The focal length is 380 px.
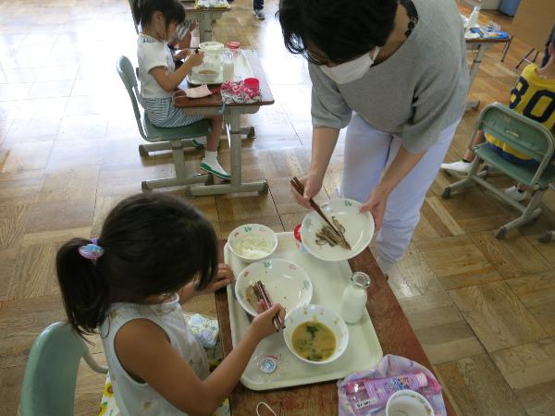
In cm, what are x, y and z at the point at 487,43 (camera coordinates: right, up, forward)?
(171, 134, 309)

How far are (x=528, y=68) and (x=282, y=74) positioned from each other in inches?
90.9

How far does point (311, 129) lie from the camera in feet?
10.3

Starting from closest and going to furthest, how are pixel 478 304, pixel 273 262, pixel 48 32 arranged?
pixel 273 262 → pixel 478 304 → pixel 48 32

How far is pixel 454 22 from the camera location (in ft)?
3.36

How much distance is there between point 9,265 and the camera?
1996mm

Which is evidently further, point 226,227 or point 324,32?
point 226,227

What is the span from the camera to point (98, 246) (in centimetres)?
77

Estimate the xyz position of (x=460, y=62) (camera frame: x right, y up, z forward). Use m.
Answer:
(0.50, 0.40, 1.03)

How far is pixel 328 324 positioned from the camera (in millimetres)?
967

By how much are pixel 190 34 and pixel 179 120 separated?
0.93 metres

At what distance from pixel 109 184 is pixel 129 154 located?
0.35 m

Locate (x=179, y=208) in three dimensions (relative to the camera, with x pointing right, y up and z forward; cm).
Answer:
(-21, 0, 80)

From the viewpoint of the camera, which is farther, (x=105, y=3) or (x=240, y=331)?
(x=105, y=3)

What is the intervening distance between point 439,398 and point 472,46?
315 cm

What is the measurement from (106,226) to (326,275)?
63 cm

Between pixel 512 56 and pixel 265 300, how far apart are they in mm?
4962

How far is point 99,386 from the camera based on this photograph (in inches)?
61.1

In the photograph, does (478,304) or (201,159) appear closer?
(478,304)

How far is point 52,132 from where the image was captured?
115 inches

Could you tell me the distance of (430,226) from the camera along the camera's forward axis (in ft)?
7.74

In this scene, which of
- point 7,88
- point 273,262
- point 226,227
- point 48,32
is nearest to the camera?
point 273,262

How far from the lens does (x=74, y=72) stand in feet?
12.1
